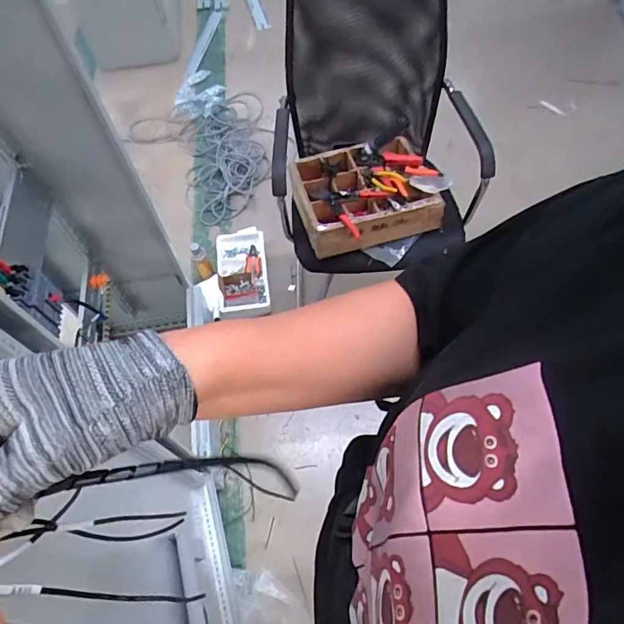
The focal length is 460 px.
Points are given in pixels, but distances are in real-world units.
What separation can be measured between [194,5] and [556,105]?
171.1cm

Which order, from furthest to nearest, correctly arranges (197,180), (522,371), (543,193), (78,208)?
(543,193) > (197,180) > (78,208) > (522,371)

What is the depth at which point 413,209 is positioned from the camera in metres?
1.15

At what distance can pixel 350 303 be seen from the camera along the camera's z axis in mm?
337

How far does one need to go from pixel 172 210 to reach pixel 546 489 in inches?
69.38

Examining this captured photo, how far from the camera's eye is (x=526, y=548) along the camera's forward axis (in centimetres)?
18.3

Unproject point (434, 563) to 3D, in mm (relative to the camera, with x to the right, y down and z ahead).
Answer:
(56, 114, 210)

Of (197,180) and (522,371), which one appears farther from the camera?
(197,180)

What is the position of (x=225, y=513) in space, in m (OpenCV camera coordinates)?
(-0.237, 0.552, 1.270)

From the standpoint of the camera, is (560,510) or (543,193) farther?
(543,193)

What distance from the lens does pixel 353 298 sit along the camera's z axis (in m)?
0.34

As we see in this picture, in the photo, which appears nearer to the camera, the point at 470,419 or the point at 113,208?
the point at 470,419

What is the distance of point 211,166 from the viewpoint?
183.9cm

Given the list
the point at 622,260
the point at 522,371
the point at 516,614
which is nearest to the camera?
the point at 516,614

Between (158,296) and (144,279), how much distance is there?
4.37 inches

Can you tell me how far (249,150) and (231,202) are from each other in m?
0.25

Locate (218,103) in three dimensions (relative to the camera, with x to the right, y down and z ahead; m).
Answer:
(-0.406, -0.906, 2.017)

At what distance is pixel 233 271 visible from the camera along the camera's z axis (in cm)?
164.5

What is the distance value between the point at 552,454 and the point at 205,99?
2.15m

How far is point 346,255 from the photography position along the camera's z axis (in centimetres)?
119.1

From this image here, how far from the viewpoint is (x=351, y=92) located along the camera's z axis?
120.6 centimetres

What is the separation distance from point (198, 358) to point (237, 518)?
1161 millimetres

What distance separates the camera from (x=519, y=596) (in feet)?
0.58
